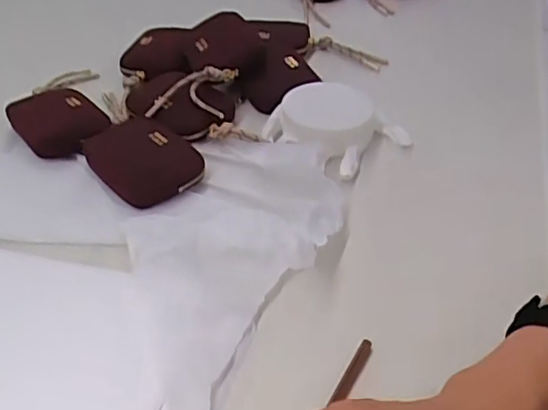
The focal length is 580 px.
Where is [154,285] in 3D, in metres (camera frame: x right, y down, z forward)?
(-0.089, 0.060, 0.438)

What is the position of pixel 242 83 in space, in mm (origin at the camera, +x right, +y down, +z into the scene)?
(-36, -140, 674)

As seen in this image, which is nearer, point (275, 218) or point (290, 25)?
point (275, 218)

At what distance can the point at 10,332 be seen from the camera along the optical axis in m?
0.47

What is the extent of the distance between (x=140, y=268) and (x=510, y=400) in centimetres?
27.8

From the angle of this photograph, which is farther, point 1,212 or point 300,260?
point 1,212

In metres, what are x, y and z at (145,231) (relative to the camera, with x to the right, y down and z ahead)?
(-0.106, 0.022, 0.485)

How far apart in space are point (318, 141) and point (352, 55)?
0.25 metres

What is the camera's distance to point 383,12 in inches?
35.18

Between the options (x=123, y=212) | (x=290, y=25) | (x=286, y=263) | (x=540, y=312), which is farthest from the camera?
(x=290, y=25)

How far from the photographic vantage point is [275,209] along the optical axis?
0.50 meters

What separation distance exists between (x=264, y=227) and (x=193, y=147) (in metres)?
0.14

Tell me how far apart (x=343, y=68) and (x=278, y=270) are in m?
0.39

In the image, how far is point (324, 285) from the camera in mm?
462

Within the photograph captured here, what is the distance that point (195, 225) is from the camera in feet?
1.60

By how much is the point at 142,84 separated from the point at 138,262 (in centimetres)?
31.9

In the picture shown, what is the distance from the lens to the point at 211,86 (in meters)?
0.65

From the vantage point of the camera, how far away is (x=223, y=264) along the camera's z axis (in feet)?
1.49

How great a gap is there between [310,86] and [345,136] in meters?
0.09

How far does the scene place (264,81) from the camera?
2.244 feet

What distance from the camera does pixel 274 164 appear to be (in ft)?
1.79

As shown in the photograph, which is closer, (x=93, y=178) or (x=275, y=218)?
(x=275, y=218)

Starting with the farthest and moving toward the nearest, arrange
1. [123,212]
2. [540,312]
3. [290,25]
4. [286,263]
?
[290,25]
[123,212]
[286,263]
[540,312]
